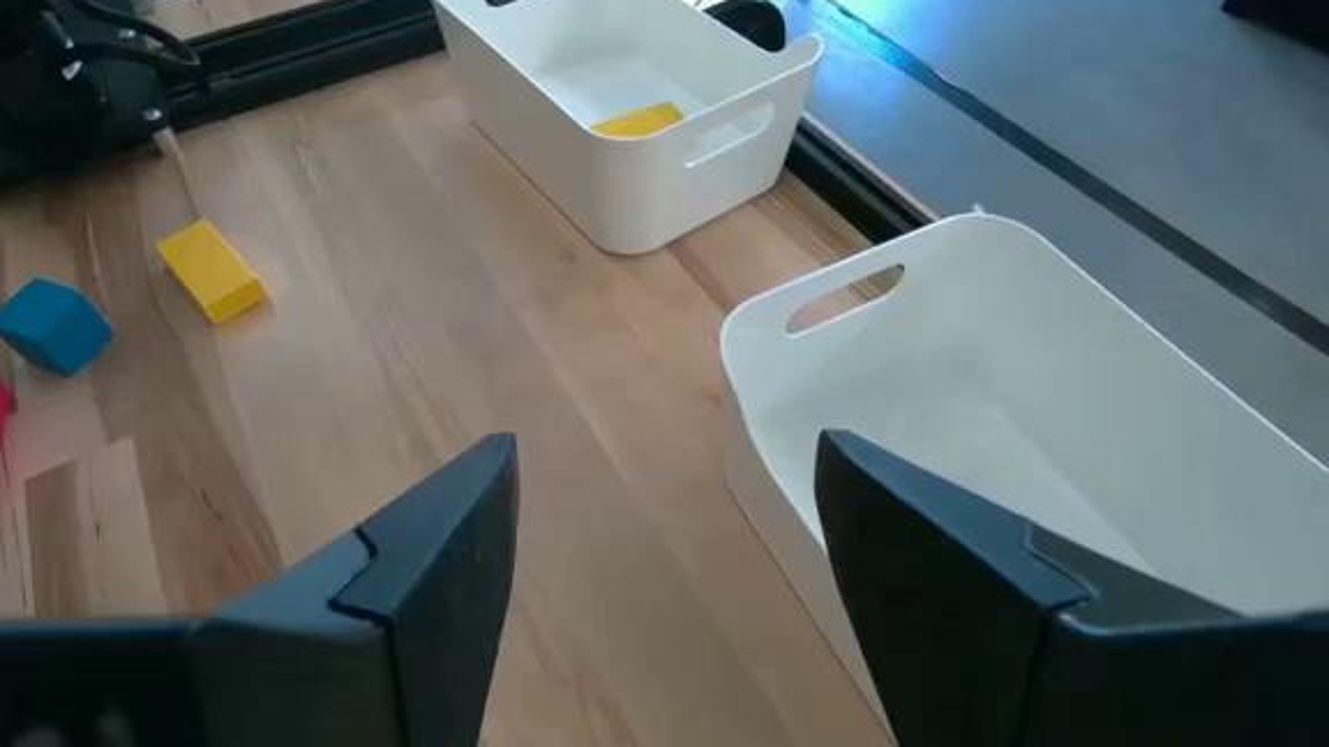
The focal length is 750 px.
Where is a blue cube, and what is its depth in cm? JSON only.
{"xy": [44, 321], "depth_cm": 33.8}
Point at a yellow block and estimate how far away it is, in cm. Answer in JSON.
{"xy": [204, 261], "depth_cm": 38.0}
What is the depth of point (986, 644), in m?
0.07
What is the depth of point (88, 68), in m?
0.45
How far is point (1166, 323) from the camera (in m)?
1.46
